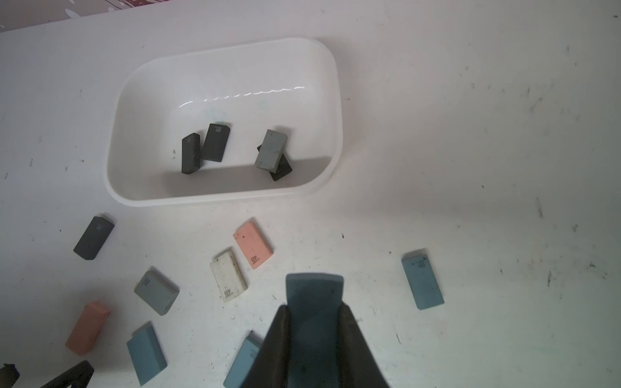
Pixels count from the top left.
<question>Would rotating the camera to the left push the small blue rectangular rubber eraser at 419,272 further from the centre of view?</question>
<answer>yes</answer>
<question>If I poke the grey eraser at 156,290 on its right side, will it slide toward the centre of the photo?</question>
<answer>no</answer>
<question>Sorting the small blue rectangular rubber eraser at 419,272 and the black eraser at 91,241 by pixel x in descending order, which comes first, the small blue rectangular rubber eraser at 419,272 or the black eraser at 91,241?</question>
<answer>the small blue rectangular rubber eraser</answer>
